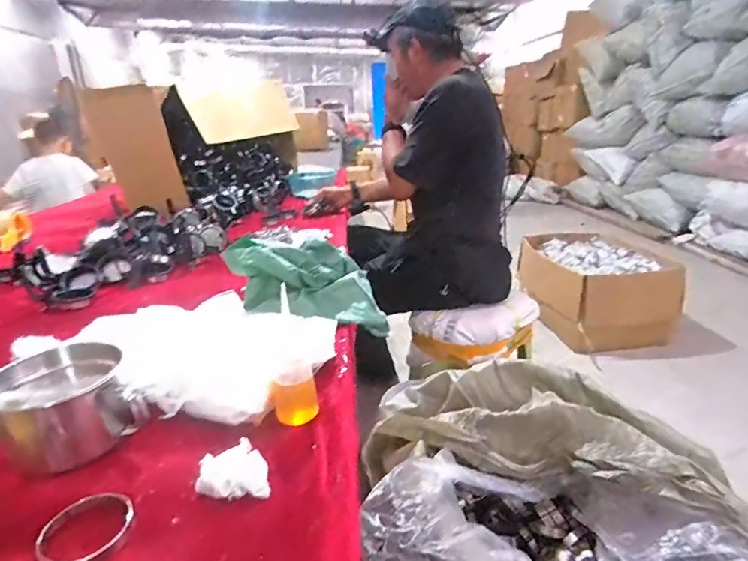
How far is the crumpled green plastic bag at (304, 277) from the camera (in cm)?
79.5
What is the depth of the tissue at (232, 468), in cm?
44.3
